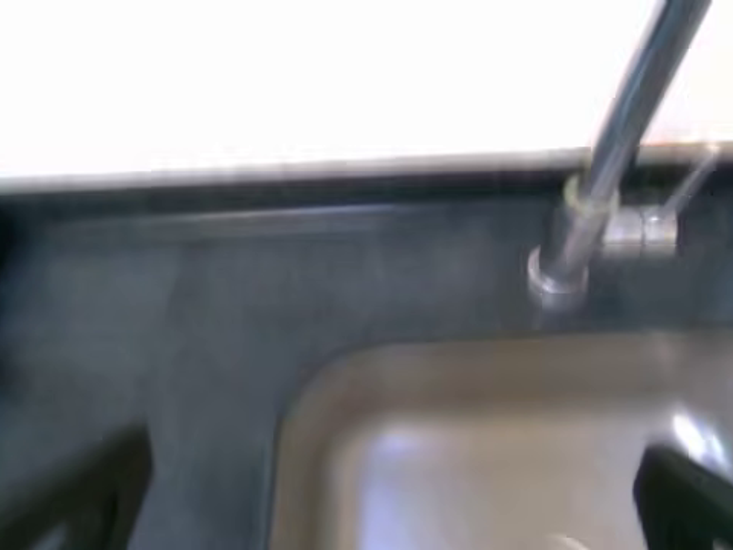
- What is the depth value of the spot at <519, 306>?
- 38.0 cm.
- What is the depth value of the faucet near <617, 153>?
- 28.2 cm.
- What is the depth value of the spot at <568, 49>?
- 33.5 cm.
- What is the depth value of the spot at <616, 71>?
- 34.7 cm.
